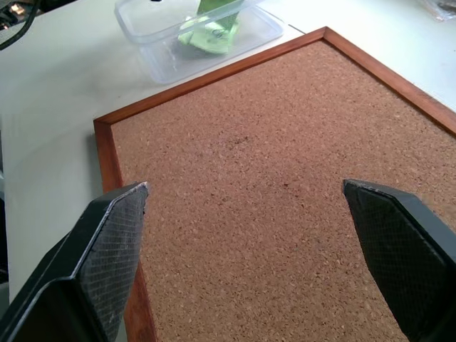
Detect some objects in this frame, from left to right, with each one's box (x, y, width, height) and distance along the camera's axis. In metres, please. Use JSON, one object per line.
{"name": "framed cork board", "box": [94, 28, 362, 314], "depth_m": 0.204}
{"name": "green plastic object", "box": [178, 0, 61, 54], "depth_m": 0.379}

